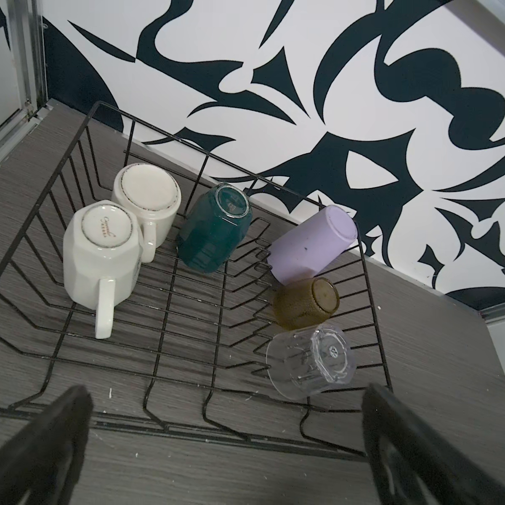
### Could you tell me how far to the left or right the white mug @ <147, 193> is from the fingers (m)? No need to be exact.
Maybe 0.09m to the left.

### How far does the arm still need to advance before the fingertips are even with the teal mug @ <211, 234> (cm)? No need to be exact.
Estimated 26cm.

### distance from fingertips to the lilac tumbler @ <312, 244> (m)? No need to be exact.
Close to 0.35m.

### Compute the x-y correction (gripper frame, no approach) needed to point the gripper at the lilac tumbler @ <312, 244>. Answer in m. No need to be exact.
Shift 0.13m to the right and 0.10m down.

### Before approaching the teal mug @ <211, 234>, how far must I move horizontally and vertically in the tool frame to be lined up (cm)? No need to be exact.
It's 1cm to the left and 6cm down in the gripper's frame.

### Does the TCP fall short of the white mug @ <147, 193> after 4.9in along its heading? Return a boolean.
True

